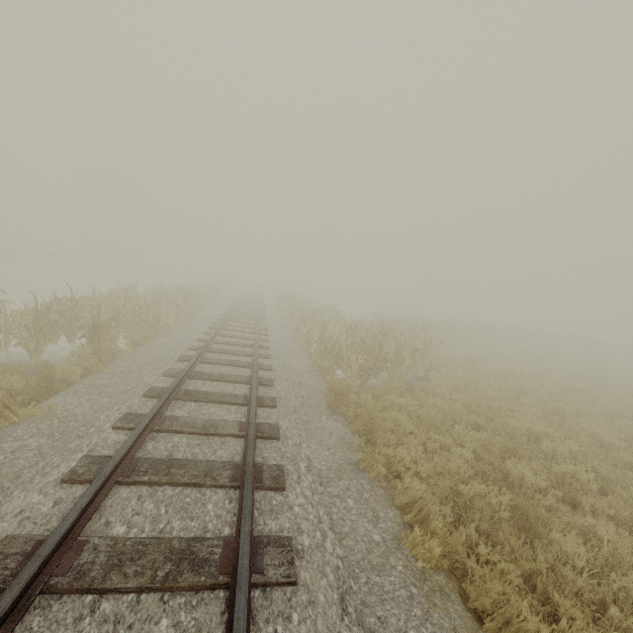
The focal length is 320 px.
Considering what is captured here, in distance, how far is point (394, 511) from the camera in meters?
4.27

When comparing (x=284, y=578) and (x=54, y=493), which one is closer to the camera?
(x=284, y=578)

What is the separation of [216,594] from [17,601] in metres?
1.34

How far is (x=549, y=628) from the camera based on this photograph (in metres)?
3.17

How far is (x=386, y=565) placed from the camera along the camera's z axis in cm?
329

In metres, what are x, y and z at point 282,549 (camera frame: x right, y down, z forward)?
(-0.33, 2.23, 3.04)

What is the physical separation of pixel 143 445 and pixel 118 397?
6.68 ft

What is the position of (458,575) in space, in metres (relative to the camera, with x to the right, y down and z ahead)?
(1.73, 3.15, 3.86)

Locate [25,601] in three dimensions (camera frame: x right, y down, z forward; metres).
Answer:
(-2.06, 2.01, 2.23)

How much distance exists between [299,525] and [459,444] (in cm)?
514

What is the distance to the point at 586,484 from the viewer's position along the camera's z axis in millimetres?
5727

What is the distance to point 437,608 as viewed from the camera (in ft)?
9.73

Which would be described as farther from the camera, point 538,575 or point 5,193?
point 5,193

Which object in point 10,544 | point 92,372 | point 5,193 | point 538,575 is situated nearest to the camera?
point 10,544

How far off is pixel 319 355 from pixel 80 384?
753 centimetres

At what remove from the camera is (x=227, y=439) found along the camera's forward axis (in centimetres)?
491

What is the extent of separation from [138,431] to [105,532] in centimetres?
148

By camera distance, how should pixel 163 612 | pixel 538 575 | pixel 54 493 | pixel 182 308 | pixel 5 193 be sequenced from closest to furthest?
pixel 163 612 < pixel 54 493 < pixel 538 575 < pixel 182 308 < pixel 5 193

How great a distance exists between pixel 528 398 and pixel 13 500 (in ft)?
44.6

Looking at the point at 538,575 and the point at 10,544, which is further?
the point at 538,575
